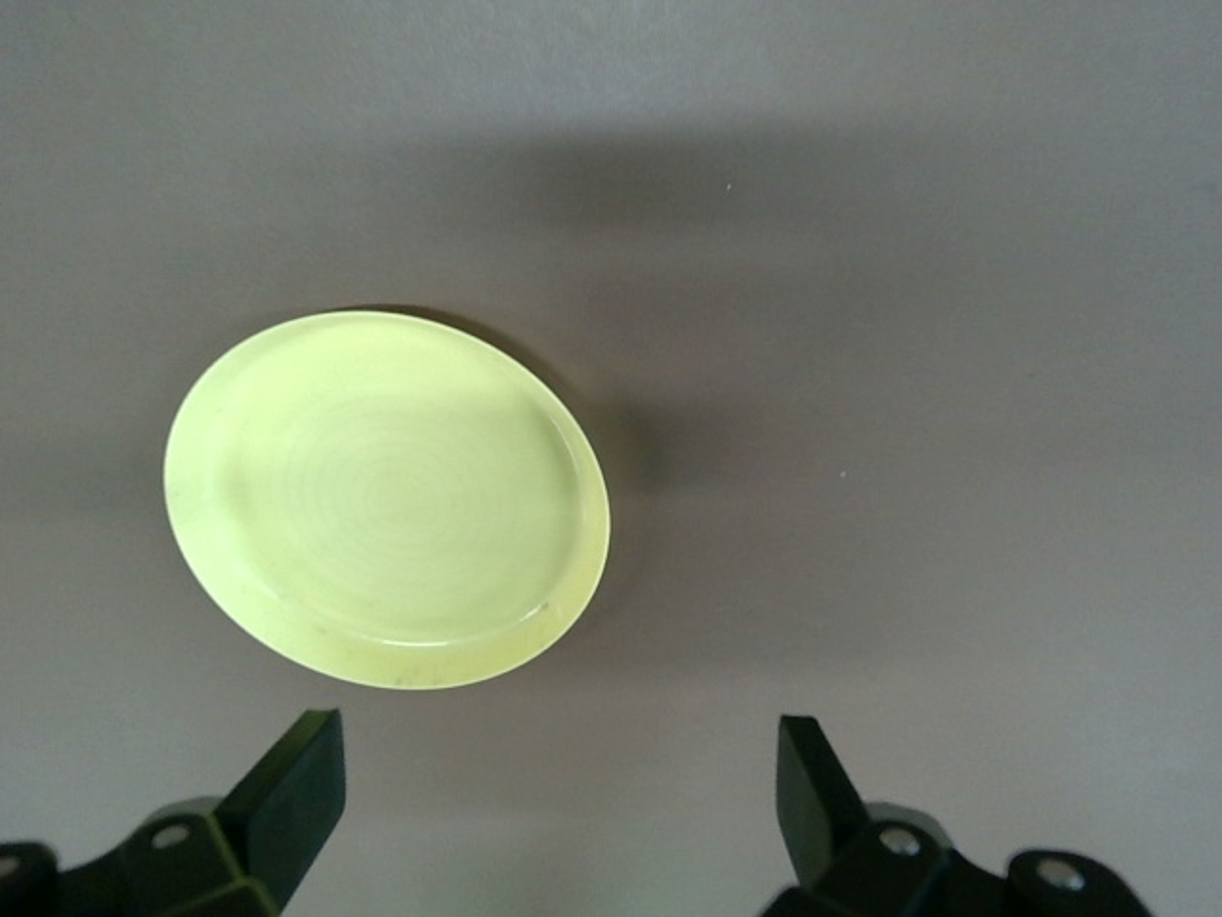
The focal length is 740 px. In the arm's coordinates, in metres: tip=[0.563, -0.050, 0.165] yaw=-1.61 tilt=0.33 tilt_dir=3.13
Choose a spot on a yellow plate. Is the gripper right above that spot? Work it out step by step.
Yellow plate: at (388, 497)
Spot straight below the gripper: (581, 445)
Gap right in the picture ≈ -0.086 m
Gap up in the picture ≈ -0.028 m
Picture right, in the arm's axes = (cos(yaw), sin(yaw)) = (cos(-1.61), sin(-1.61)) = (-0.039, -0.999)
Picture up, in the arm's axes = (-sin(yaw), cos(yaw)) = (0.999, -0.039)
Move = gap right · picture right + gap up · picture up = -0.086 · (-0.039, -0.999) + (-0.028) · (0.999, -0.039) = (-0.025, 0.087) m
Goal = tip + move = (0.563, -0.050) + (-0.025, 0.087) = (0.538, 0.037) m
Length of the move = √((-0.025)² + 0.087²) = 0.091 m
Lined up (within 0.02 m)? 0.091 ≥ 0.02, so no
